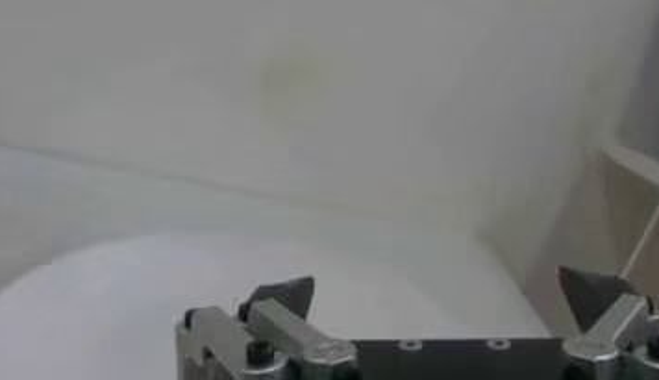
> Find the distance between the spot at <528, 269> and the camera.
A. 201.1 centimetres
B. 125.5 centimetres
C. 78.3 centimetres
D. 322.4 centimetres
C.
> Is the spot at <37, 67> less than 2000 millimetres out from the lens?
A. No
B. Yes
B.
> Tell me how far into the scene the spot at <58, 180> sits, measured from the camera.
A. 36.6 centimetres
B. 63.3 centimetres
B.
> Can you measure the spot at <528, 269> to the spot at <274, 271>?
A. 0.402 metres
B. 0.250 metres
A.
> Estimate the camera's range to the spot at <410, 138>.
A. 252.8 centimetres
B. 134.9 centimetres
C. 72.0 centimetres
C.
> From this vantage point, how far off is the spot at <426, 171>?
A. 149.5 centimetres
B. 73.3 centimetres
B.
